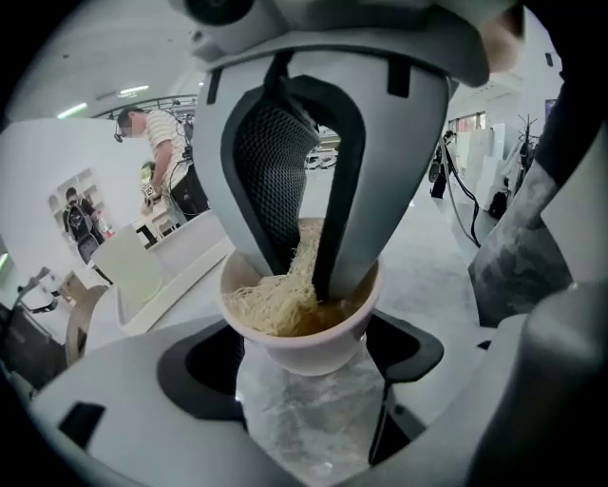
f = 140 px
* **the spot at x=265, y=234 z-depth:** 0.070 m
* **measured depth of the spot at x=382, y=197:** 0.046 m
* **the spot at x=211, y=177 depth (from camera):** 0.062 m
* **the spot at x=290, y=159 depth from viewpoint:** 0.083 m
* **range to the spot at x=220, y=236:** 0.273 m
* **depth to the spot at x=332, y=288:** 0.071 m
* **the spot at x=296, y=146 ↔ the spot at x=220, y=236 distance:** 0.259 m
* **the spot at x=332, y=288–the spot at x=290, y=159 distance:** 0.080 m
